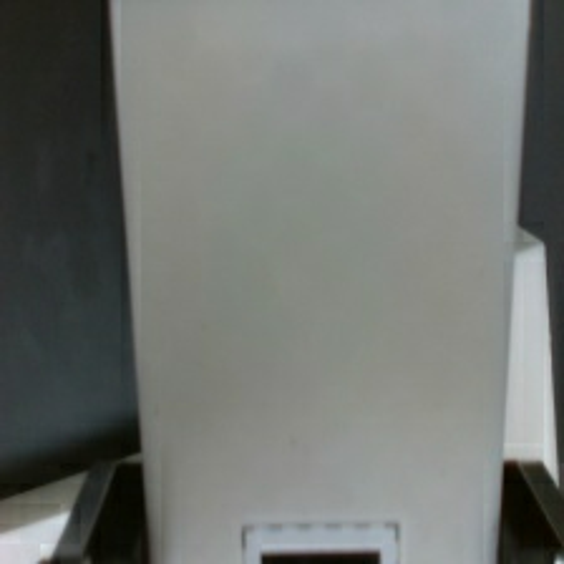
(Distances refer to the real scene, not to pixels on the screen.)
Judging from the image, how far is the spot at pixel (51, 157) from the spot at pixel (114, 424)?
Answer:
approximately 10.4 cm
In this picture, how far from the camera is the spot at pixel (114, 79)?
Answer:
approximately 24.0 cm
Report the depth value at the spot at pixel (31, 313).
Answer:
approximately 25.9 cm
